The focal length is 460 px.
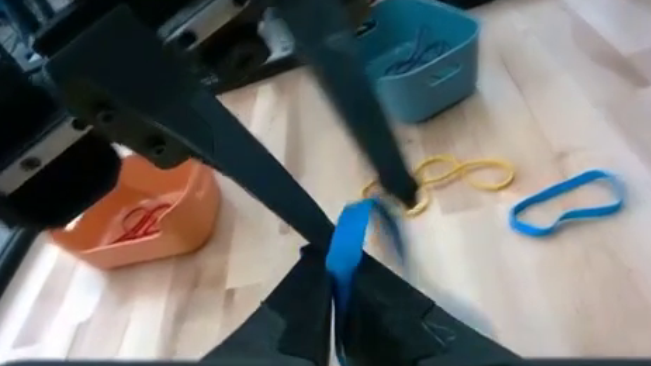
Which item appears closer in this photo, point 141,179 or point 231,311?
point 231,311

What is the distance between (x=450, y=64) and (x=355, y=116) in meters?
0.313

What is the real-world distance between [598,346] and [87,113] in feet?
0.865

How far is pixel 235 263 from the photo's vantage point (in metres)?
0.374

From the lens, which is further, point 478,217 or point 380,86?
point 380,86

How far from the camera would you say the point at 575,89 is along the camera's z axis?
389 millimetres

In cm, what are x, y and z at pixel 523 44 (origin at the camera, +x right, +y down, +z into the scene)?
(19.3, -13.6, 46.0)

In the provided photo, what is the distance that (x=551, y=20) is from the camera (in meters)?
0.471

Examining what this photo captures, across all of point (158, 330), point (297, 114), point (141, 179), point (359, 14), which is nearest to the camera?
point (359, 14)

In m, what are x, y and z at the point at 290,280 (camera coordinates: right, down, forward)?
(-0.007, 0.018, 0.085)

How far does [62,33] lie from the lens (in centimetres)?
11.2

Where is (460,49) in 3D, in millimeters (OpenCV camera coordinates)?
(110, -110, 384)

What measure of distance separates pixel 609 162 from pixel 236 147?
307mm

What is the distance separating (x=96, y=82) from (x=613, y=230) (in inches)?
11.81

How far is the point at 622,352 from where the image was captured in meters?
0.240

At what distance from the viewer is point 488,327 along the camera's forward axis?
0.890 feet

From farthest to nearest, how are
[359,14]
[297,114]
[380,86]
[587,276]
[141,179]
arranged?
1. [297,114]
2. [141,179]
3. [380,86]
4. [587,276]
5. [359,14]

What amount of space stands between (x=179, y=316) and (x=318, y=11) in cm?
30.6

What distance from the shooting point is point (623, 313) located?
0.253 m

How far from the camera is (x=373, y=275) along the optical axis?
89 millimetres

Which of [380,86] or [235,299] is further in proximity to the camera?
[380,86]

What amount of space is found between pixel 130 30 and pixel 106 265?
355mm

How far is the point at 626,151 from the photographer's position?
329mm
